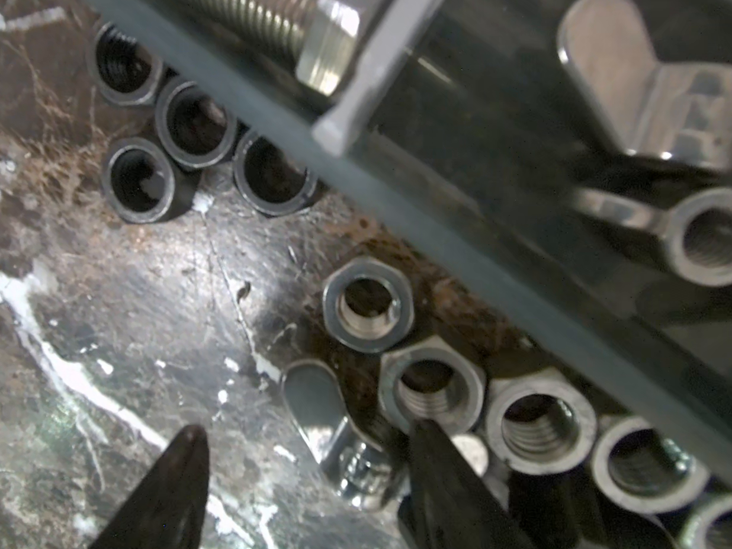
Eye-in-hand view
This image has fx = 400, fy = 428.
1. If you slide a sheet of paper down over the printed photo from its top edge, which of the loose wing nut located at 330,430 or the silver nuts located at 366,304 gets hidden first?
The silver nuts
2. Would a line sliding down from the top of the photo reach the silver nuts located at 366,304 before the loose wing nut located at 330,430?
Yes
